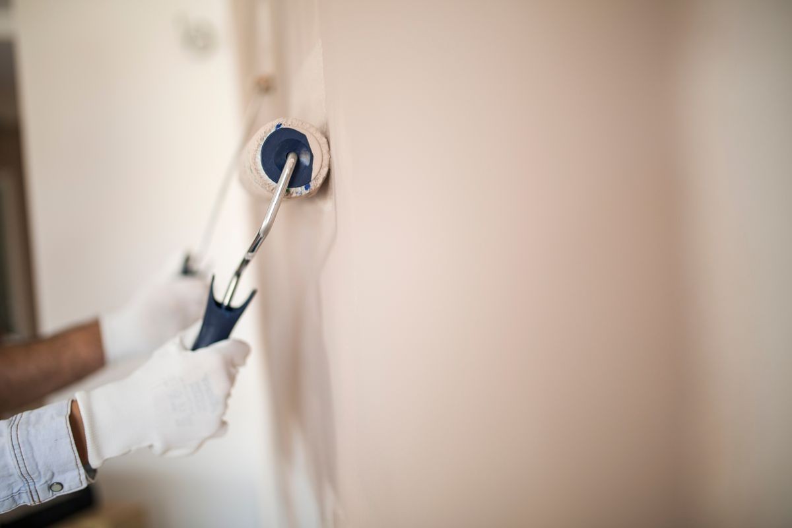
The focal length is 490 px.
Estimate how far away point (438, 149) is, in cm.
37.6
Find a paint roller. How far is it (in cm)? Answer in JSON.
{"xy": [280, 178], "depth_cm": 37.8}
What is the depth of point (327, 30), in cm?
35.7
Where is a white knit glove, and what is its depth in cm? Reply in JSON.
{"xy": [164, 401], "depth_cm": 47.5}
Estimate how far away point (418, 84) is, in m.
0.370
